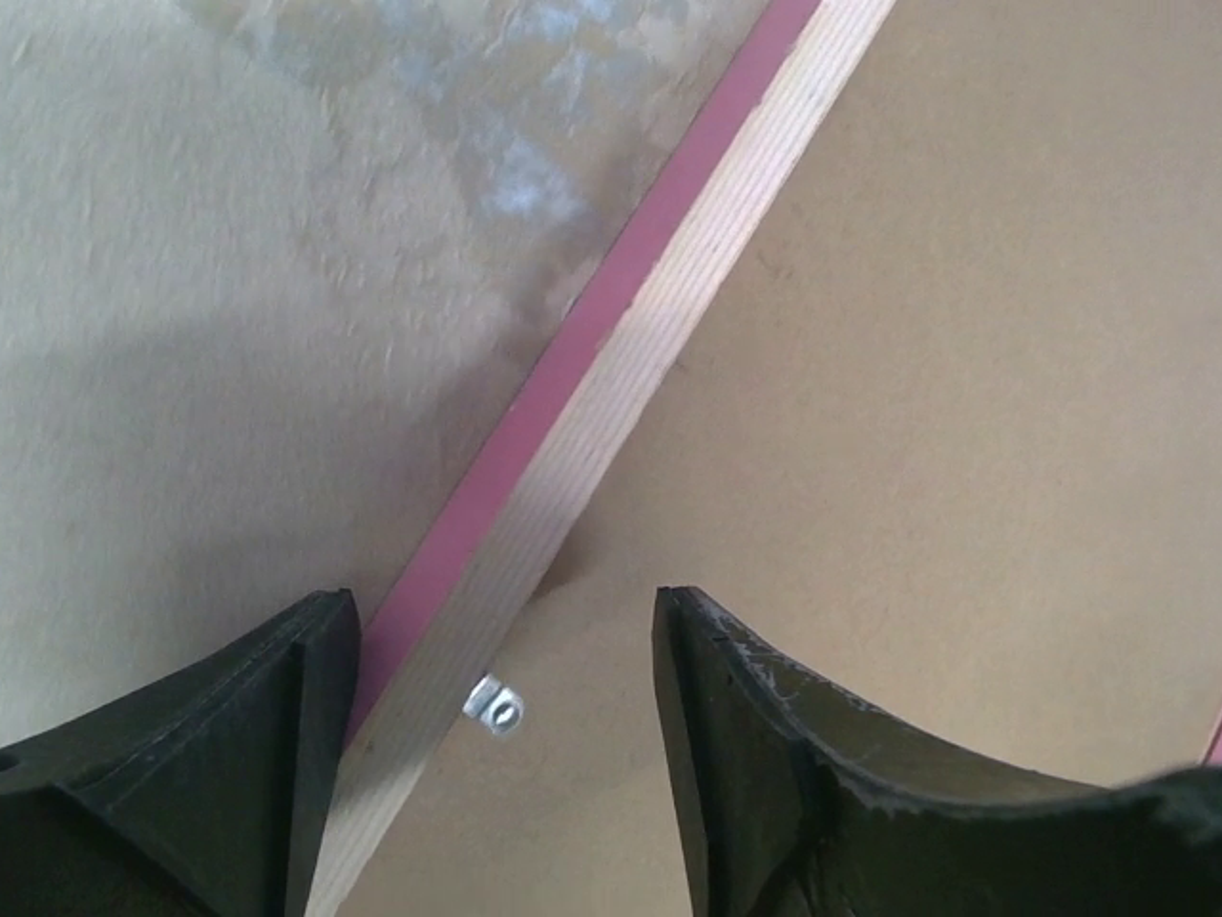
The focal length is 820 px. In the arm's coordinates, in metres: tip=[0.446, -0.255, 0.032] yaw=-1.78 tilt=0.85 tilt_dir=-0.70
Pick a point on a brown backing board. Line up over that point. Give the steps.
Brown backing board: at (978, 459)
Spot straight below the gripper: (489, 595)
Error right in the picture ≈ 0.154 m
Error up in the picture ≈ 0.018 m
Picture right, in the arm's axes = (cos(yaw), sin(yaw)) = (cos(-1.78), sin(-1.78)) = (-0.208, -0.978)
Picture up, in the arm's axes = (-sin(yaw), cos(yaw)) = (0.978, -0.208)
Move = error right × picture right + error up × picture up = 0.154 × (-0.208, -0.978) + 0.018 × (0.978, -0.208) = (-0.014, -0.154) m
New position = tip + move = (0.446, -0.255) + (-0.014, -0.154) = (0.432, -0.409) m
Length of the move = √((-0.014)² + (-0.154)²) = 0.155 m
Lined up already (within 0.02 m)? 0.155 ≥ 0.02, so no
